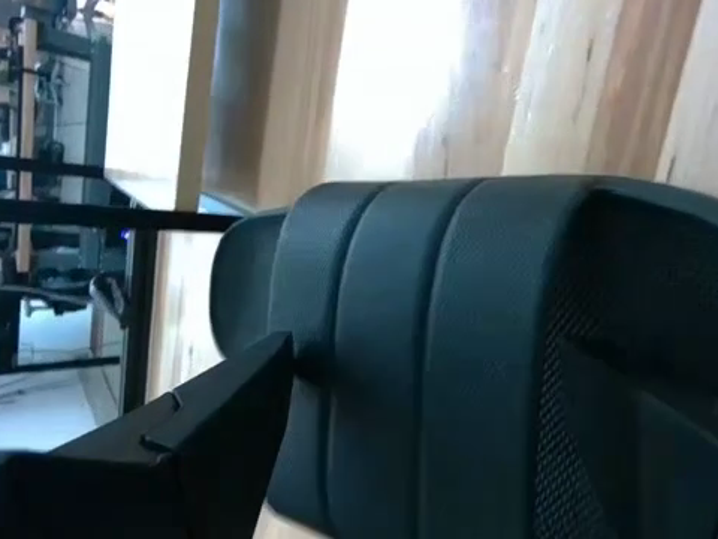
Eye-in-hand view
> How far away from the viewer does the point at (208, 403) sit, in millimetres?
73 mm
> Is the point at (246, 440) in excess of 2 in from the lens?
yep
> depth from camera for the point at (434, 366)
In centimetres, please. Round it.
9 cm
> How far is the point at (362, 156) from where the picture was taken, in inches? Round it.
8 in
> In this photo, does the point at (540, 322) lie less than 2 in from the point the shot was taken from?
nope
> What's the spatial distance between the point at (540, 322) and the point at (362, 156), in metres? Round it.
0.14 m
